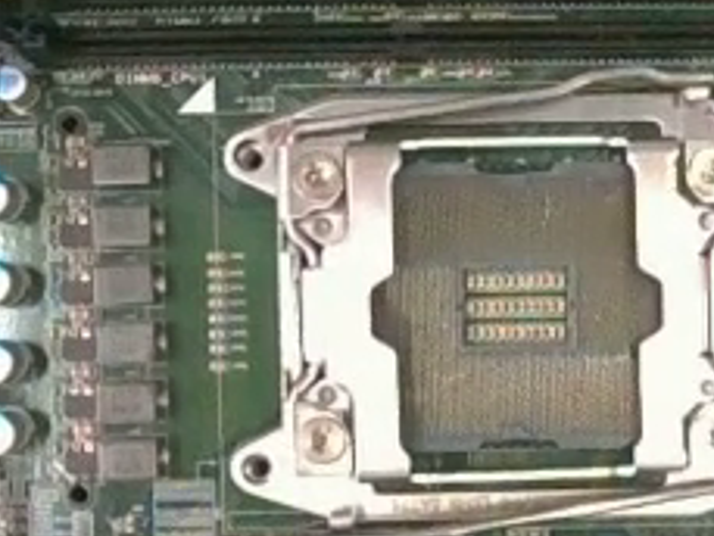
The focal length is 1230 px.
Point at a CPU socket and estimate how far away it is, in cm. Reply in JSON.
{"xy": [516, 266], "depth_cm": 22.1}
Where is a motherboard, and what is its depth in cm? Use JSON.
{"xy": [419, 325], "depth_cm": 22.0}
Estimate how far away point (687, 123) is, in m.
0.22
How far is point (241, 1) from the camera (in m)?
0.22
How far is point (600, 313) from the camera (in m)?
0.22
